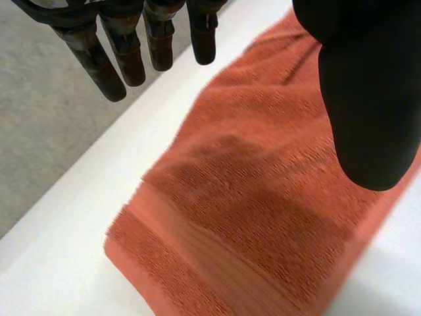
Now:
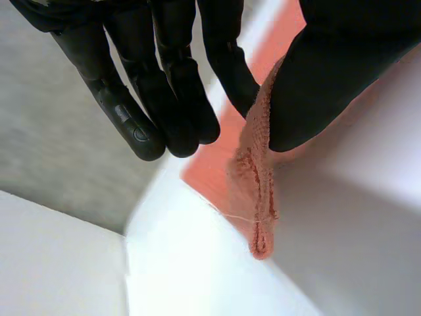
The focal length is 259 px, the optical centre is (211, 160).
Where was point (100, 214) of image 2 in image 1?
out of view
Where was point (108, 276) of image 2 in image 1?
out of view
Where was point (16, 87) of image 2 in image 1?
out of view
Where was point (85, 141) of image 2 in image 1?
out of view
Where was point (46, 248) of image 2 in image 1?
out of view
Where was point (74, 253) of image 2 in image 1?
out of view
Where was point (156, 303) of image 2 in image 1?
out of view
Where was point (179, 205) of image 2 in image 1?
[50, 237]
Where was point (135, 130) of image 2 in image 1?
moved
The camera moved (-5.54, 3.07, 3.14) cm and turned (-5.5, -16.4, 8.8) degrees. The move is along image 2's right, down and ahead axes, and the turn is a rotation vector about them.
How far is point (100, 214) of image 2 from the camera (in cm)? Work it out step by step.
Same point in image 1: out of view, so can't triangulate
Depth by eye ~ 58.4 cm
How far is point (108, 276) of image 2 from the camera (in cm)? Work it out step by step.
Same point in image 1: out of view, so can't triangulate
Depth by eye ~ 44.0 cm
